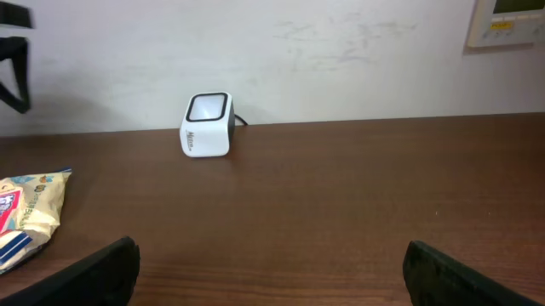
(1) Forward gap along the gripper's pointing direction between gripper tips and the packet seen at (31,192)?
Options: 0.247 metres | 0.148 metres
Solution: 0.247 metres
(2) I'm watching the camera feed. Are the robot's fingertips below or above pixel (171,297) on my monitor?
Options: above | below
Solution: above
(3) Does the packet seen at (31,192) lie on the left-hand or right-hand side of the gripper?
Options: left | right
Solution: left
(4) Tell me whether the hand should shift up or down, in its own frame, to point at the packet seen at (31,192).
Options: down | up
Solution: down
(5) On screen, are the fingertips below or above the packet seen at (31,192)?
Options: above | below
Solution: below
